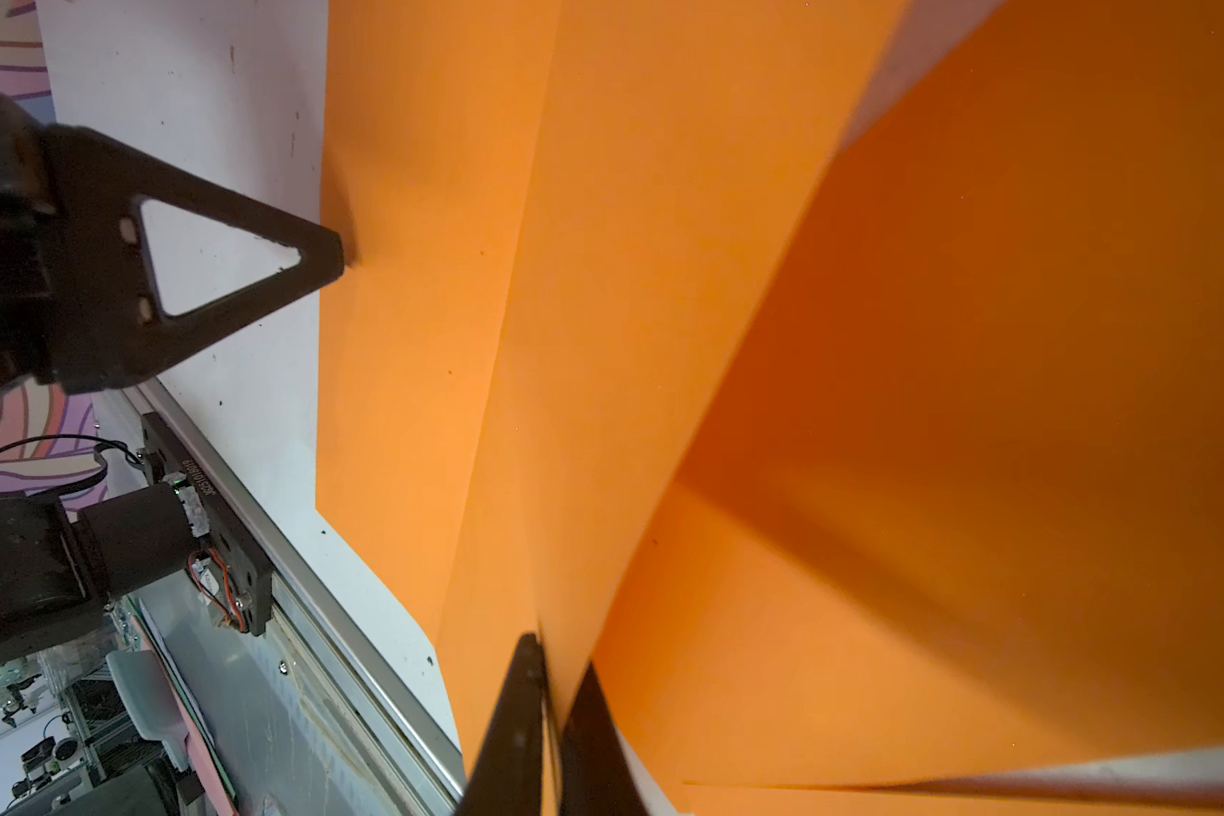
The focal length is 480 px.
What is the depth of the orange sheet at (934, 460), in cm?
9.1
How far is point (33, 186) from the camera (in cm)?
12.4
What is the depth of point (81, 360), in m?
0.14
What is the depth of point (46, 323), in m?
0.14
